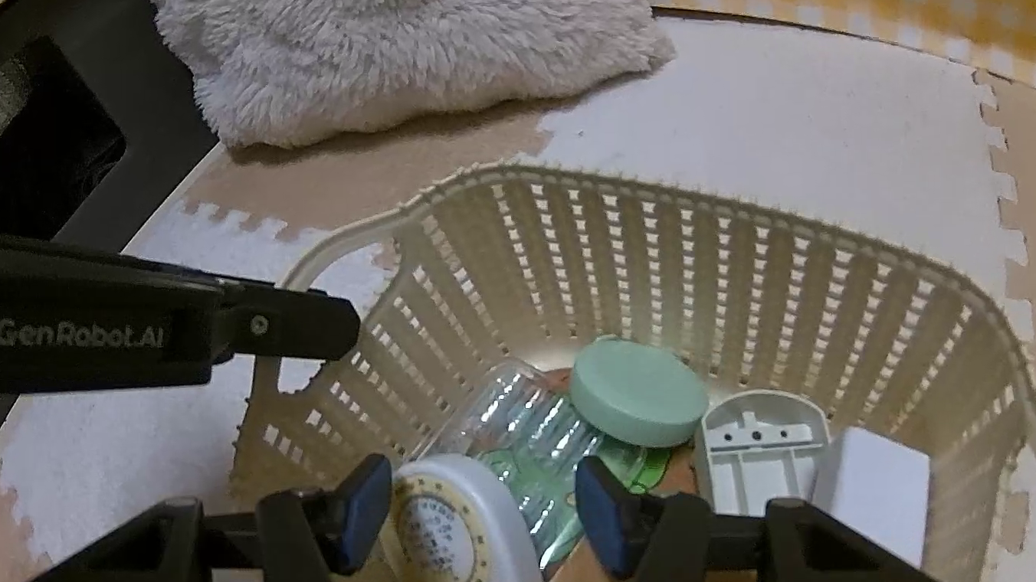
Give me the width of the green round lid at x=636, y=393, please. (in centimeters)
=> 4.8 cm
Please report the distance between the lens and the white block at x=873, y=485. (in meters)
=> 0.131 m
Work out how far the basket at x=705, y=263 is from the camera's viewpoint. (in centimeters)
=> 16.7 cm
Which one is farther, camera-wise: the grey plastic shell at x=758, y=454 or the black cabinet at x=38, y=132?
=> the black cabinet
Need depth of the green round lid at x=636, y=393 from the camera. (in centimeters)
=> 18.5 cm
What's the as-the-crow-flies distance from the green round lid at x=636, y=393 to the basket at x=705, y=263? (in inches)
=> 1.9 in
